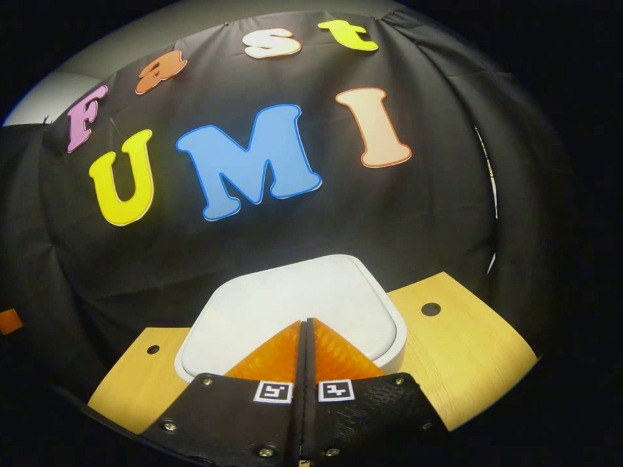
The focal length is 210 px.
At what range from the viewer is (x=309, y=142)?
49.7cm

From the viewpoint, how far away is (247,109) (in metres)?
0.449

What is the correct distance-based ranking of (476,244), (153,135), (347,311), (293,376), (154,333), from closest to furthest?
(293,376) < (347,311) < (153,135) < (154,333) < (476,244)

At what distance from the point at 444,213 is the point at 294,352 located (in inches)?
26.30

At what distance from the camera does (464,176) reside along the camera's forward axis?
53.6 centimetres

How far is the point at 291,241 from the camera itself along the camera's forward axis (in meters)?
0.564

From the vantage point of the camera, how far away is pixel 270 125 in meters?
0.471

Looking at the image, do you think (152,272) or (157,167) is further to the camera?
(152,272)

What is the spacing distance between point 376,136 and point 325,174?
0.648 feet

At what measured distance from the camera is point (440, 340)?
0.350 m

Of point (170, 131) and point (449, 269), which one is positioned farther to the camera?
point (449, 269)

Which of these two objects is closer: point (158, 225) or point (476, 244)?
point (158, 225)

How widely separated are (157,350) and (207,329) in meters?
0.501

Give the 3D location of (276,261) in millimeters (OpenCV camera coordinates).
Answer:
(-97, 90, 575)

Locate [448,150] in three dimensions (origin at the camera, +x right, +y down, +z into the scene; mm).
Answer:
(440, -306, 515)

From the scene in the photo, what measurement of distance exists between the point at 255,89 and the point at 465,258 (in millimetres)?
942

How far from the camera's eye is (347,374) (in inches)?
2.96

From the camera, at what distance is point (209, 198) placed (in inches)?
19.72

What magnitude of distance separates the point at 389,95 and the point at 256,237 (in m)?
0.623

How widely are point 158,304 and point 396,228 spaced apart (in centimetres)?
85.9

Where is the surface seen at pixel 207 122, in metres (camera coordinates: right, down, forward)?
(-0.281, -0.348, 0.443)

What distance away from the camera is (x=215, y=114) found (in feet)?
1.442

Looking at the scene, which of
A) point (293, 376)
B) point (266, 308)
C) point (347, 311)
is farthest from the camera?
point (266, 308)
